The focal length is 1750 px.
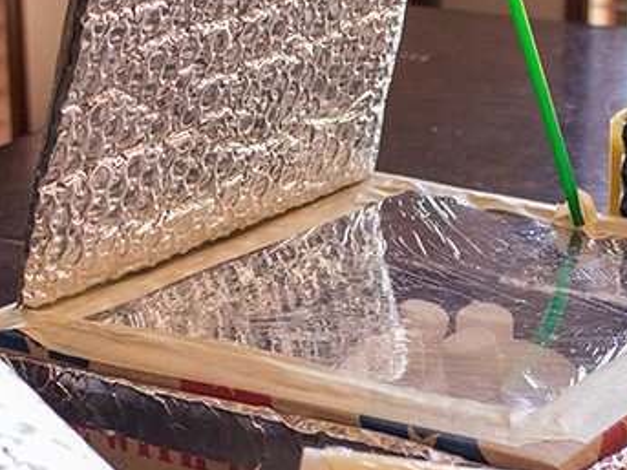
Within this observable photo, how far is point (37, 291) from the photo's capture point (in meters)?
1.03

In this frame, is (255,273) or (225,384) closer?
(225,384)

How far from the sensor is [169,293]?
106cm

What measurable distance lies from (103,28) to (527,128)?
2.58 ft

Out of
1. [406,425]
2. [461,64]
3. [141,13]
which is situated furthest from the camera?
[461,64]

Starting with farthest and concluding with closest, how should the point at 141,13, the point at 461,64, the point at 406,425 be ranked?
the point at 461,64
the point at 141,13
the point at 406,425

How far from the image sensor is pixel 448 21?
2219 mm

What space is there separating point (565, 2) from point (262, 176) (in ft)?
7.98

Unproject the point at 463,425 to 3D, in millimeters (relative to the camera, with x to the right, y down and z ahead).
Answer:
(73, 92, 853)

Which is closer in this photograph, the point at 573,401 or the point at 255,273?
the point at 573,401

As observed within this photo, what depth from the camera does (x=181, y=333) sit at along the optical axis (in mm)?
983

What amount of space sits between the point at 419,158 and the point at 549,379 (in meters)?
0.72

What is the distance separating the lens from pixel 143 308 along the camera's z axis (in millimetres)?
1033

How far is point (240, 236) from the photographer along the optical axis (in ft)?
3.85

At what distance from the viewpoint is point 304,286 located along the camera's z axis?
1065 millimetres

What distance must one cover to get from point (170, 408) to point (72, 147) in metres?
0.18

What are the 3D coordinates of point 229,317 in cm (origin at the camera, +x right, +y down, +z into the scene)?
(-5, 5, 101)

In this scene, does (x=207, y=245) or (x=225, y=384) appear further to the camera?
(x=207, y=245)

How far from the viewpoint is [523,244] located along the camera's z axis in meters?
1.15

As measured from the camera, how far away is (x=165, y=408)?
93 cm

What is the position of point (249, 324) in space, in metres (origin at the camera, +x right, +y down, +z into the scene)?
(-0.04, 0.05, 1.00)

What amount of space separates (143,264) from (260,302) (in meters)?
0.10

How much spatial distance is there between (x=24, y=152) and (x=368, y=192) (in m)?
0.55
